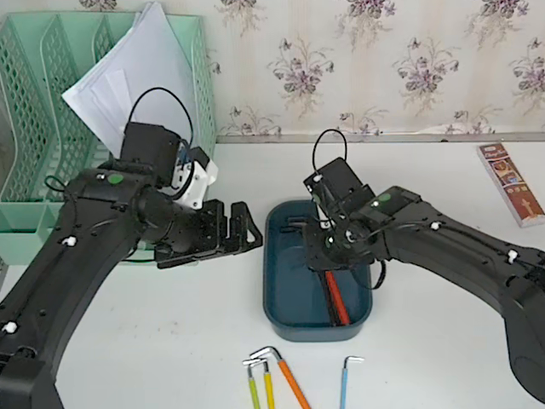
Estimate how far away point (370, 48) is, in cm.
113.1
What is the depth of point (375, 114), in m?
1.245
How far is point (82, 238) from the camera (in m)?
0.552
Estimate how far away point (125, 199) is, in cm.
59.2
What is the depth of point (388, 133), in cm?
127.7
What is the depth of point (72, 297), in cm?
51.9
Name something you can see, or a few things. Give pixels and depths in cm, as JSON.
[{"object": "orange handled hex key", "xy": [286, 371], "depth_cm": 92.2}, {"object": "blue handled hex key", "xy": [344, 372], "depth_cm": 92.5}, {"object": "green handled hex key", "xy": [248, 365], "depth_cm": 92.8}, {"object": "yellow handled hex key", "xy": [272, 406], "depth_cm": 88.8}]
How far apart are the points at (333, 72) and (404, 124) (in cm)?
18.9
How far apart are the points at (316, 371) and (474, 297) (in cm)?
36.0
